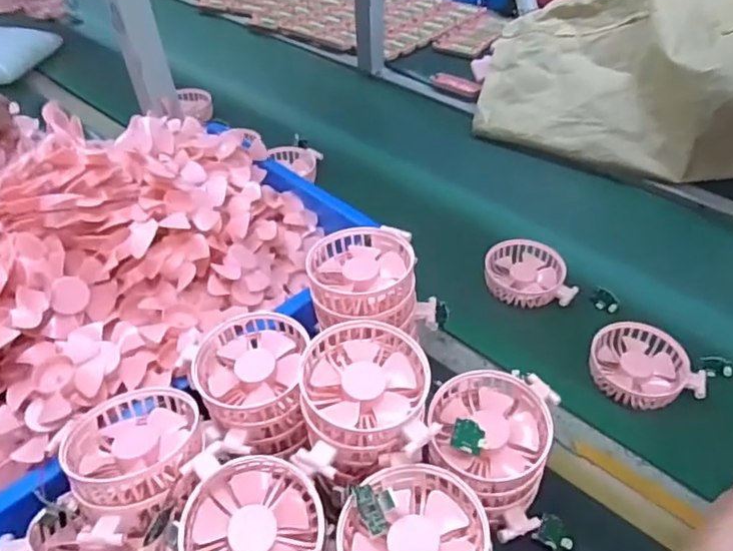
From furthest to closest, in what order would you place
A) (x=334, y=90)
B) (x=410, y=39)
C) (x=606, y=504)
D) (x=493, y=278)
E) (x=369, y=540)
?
(x=410, y=39) → (x=334, y=90) → (x=493, y=278) → (x=606, y=504) → (x=369, y=540)

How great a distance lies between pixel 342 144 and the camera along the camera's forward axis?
0.966m

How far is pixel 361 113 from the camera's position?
3.282 ft

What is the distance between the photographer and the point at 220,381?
47.1 cm

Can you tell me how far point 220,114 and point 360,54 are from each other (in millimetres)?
287

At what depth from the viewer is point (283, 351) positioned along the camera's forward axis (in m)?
0.463

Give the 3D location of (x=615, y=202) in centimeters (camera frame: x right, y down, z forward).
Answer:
(34.3, -10.0, 77.0)

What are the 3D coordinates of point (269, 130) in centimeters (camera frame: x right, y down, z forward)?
(-16.5, -25.0, 98.9)

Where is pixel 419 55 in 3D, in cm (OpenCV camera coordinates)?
(10.6, -44.2, 113.5)

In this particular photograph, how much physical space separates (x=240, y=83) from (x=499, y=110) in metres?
0.492

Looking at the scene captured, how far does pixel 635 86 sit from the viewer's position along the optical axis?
33.43 inches

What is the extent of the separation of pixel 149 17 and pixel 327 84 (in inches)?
16.28

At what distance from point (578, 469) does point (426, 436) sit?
0.193 m

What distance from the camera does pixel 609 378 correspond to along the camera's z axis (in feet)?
1.769

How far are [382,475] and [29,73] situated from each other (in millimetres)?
1101

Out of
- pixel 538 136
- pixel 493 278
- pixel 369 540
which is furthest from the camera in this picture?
pixel 538 136

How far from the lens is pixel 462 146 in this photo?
905 mm

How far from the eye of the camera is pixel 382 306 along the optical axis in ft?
1.534

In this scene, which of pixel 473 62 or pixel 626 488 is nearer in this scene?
pixel 626 488

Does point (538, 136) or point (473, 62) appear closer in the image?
point (538, 136)

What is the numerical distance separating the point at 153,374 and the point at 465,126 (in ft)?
2.073

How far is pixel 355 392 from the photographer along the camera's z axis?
40.2 cm

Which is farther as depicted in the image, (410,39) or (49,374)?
(410,39)
